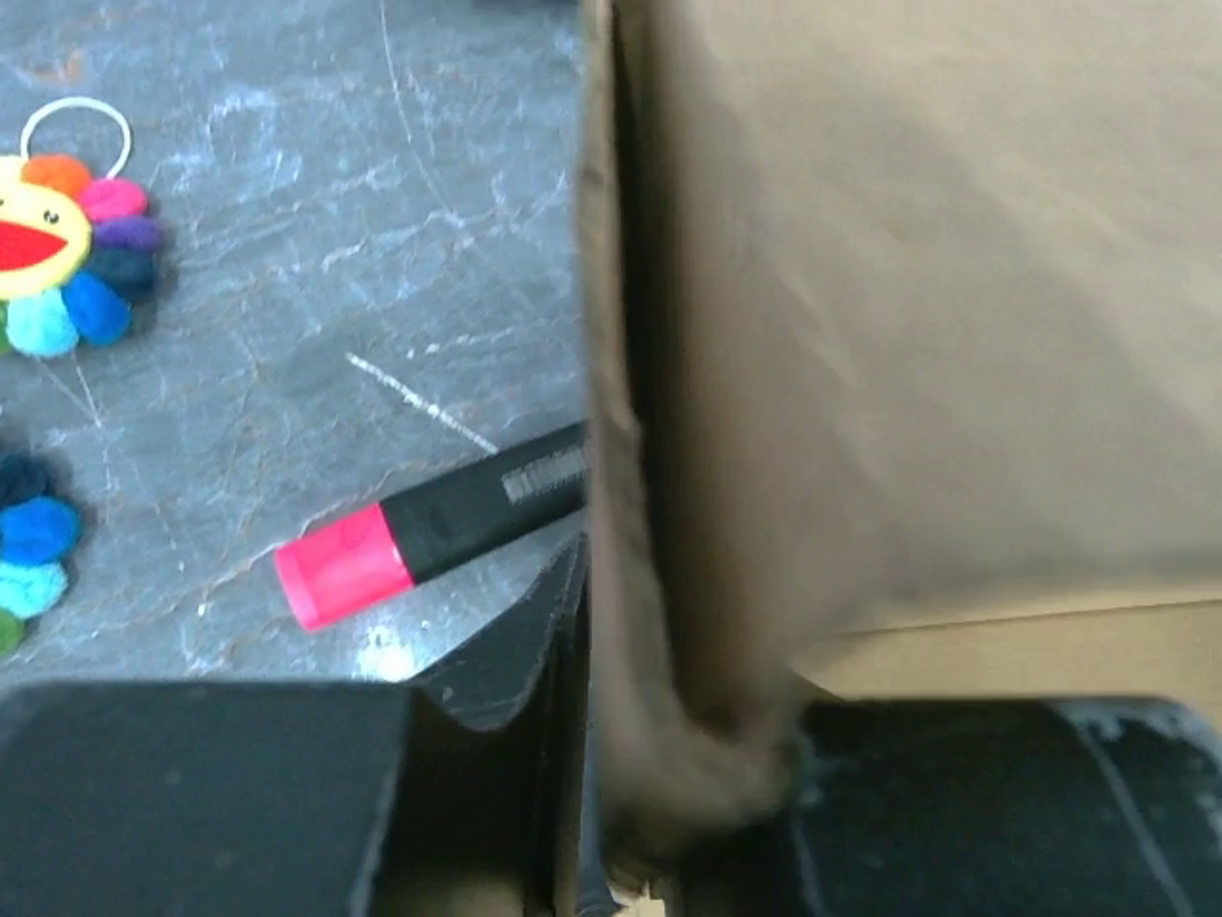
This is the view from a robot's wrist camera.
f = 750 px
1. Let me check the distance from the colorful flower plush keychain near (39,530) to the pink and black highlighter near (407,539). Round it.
Straight line: 10cm.
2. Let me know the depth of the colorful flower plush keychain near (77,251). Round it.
21cm.
